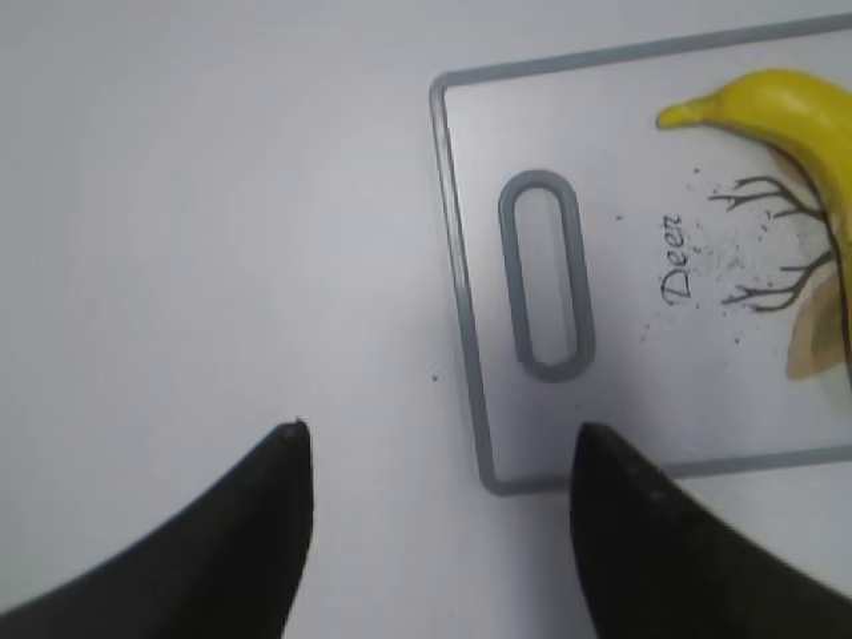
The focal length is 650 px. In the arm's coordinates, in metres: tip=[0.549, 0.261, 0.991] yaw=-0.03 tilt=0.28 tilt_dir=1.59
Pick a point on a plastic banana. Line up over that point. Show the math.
Plastic banana: pixel (794, 112)
Spot straight below the gripper: (441, 326)
Offset right in the picture ≈ 0.158 m
Offset up in the picture ≈ 0.105 m
Picture right, in the arm's axes = (cos(yaw), sin(yaw)) = (cos(-0.03), sin(-0.03)) = (1.000, -0.030)
Picture up, in the arm's axes = (-sin(yaw), cos(yaw)) = (0.030, 1.000)
Move = offset right * picture right + offset up * picture up = 0.158 * (1.000, -0.030) + 0.105 * (0.030, 1.000) = (0.161, 0.100) m
Goal = tip + move = (0.549, 0.261) + (0.161, 0.100) = (0.710, 0.361) m
Distance to move = sqrt(0.161^2 + 0.100^2) = 0.190 m
Lined up to begin with (within 0.02 m)? 0.190 >= 0.02, so no
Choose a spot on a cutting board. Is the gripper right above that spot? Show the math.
Cutting board: pixel (602, 256)
Spot straight below the gripper: (441, 326)
Offset right in the picture ≈ 0.082 m
Offset up in the picture ≈ 0.038 m
Picture right, in the arm's axes = (cos(yaw), sin(yaw)) = (cos(-0.03), sin(-0.03)) = (1.000, -0.030)
Picture up, in the arm's axes = (-sin(yaw), cos(yaw)) = (0.030, 1.000)
Move = offset right * picture right + offset up * picture up = 0.082 * (1.000, -0.030) + 0.038 * (0.030, 1.000) = (0.083, 0.036) m
Goal = tip + move = (0.549, 0.261) + (0.083, 0.036) = (0.632, 0.297) m
Distance to move = sqrt(0.083^2 + 0.036^2) = 0.090 m
Lined up (within 0.02 m)? 0.090 >= 0.02, so no
